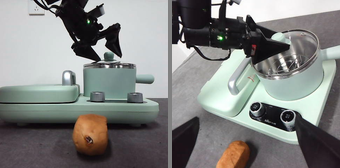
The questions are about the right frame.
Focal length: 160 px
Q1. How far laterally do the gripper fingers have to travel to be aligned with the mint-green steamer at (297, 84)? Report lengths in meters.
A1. 0.106 meters to the right

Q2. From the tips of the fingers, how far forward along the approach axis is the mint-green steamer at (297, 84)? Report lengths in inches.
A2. 8.2 inches

